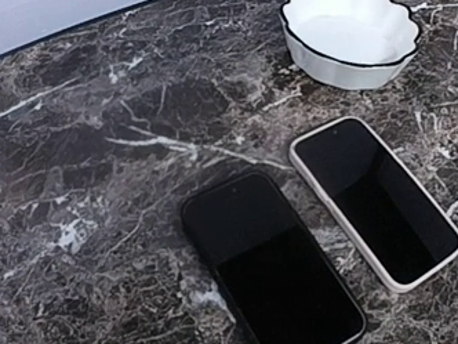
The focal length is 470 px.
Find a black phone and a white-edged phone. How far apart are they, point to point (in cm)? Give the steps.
Black phone: pixel (272, 271), depth ≈ 31.8 cm
White-edged phone: pixel (373, 201), depth ≈ 35.1 cm
Difference in the image plane ≈ 9.2 cm
Depth difference = 35.1 − 31.8 = 3.3 cm
Total distance = √(difference in the image plane² + depth difference²) = √(9.2² + 3.3²) = 9.8 cm
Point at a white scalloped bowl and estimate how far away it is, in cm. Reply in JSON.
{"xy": [349, 32], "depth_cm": 47.1}
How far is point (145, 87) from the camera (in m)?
0.434
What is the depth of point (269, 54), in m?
0.466
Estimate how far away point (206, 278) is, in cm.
32.5
